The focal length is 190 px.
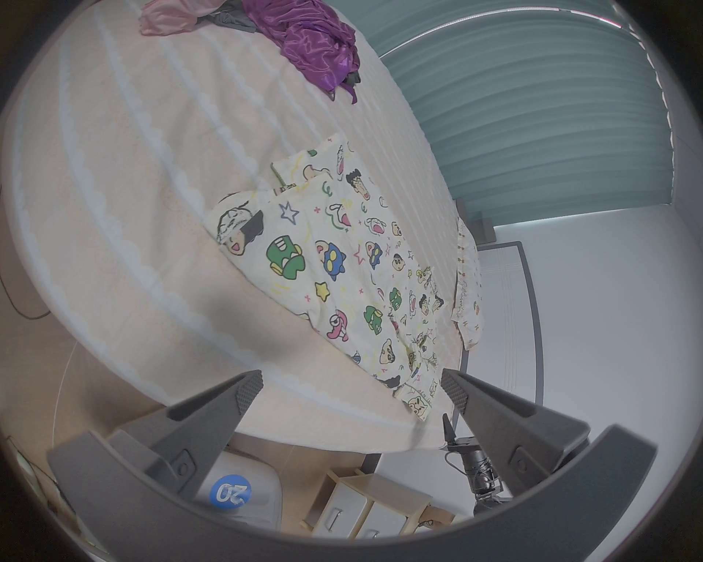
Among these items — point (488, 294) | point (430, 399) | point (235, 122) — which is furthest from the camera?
point (488, 294)

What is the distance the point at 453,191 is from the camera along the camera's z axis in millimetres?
1440

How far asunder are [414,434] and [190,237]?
66.5 cm

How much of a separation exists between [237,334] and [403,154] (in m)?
0.68

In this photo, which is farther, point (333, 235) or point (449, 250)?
point (449, 250)

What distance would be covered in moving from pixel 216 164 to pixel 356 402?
0.37m

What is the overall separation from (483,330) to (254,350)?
124.7 cm

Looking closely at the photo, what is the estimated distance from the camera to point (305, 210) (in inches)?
8.64

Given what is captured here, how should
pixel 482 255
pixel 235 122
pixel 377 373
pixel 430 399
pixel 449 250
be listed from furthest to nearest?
pixel 482 255 > pixel 449 250 > pixel 430 399 > pixel 377 373 > pixel 235 122

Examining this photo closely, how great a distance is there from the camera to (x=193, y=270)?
0.14m

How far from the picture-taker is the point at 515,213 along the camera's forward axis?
131.3 centimetres

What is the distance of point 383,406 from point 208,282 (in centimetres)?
35.8

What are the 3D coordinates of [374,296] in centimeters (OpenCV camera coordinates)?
(4.2, 2.6, 32.0)

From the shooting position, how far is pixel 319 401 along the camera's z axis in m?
0.22

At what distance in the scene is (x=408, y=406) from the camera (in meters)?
0.40

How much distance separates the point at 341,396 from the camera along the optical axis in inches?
9.81

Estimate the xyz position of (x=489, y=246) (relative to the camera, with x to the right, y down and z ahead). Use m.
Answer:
(1.150, -0.283, 1.338)

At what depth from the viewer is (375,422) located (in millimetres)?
308

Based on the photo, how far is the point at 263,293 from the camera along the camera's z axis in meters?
0.18

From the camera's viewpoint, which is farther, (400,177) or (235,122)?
(400,177)

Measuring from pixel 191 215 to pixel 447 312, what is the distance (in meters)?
0.80

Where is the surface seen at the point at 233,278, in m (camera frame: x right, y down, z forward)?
(-0.109, -0.003, 0.159)

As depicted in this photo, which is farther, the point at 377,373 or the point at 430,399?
the point at 430,399
